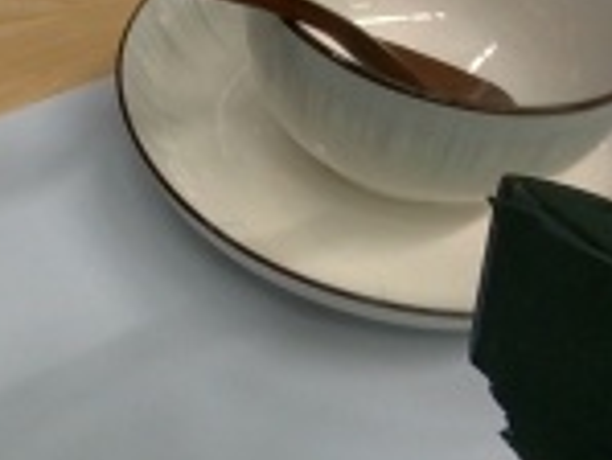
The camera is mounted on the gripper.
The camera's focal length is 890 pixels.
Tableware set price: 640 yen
### Determine whether the spot at 174,367 is positioned at a distance of less than 10 cm from the camera.
no

### Range to the saucer at 260,190? Answer in centimeters.
28.4 cm

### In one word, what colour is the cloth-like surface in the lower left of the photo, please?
Blue

### What's the camera depth reading for the spot at 363,252? Answer in centimeters.
27.3 cm

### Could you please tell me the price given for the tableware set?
The tableware set is priced at 640 yen.

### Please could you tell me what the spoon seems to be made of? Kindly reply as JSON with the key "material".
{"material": "wood"}

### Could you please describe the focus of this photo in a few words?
Soft and somewhat blurry

### Which has more distance from the camera: the spot at 162,203 or the spot at 232,396?
the spot at 162,203

